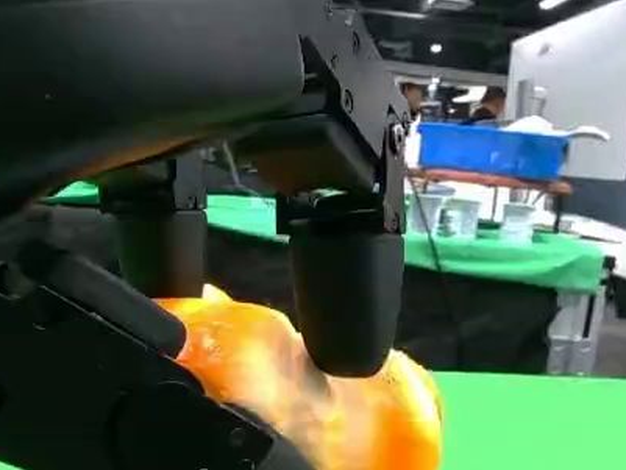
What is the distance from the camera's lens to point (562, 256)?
90.9 centimetres

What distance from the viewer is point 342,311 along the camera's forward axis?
0.437ft

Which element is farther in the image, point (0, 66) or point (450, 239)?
point (450, 239)

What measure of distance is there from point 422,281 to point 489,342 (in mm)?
146

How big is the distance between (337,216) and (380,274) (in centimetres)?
1.6

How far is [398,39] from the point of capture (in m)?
6.024

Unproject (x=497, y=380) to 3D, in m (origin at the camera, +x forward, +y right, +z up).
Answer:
(0.549, 0.167, -0.132)

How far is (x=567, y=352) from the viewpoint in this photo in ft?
3.058

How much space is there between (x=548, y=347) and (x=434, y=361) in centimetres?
18.2

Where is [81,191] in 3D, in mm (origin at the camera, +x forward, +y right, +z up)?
(855, -319, 60)

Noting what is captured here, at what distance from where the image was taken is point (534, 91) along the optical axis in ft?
4.982

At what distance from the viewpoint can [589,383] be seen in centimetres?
56.3

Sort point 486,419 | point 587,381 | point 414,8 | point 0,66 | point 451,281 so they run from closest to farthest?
point 0,66 → point 486,419 → point 587,381 → point 451,281 → point 414,8

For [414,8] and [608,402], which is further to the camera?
[414,8]

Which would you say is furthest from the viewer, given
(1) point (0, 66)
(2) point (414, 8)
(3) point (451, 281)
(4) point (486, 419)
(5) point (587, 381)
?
(2) point (414, 8)

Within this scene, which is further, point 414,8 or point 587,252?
point 414,8

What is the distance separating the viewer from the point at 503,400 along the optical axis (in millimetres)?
500

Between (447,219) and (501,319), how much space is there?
172 mm

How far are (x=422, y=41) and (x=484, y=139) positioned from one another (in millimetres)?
5342

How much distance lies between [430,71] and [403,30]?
0.462m

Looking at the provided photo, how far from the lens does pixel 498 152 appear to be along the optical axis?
1016 mm

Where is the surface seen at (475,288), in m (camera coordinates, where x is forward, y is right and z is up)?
(0.907, 0.240, -0.079)

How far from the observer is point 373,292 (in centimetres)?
13.3
